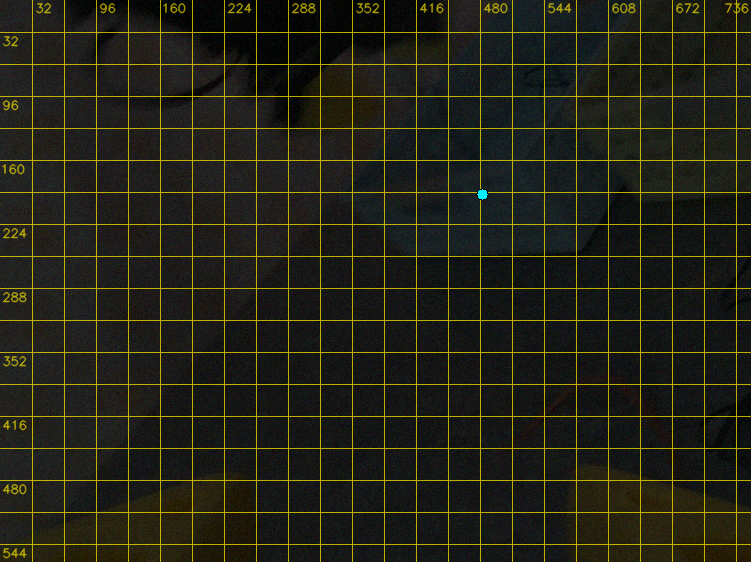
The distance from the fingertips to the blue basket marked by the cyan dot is 327 millimeters.
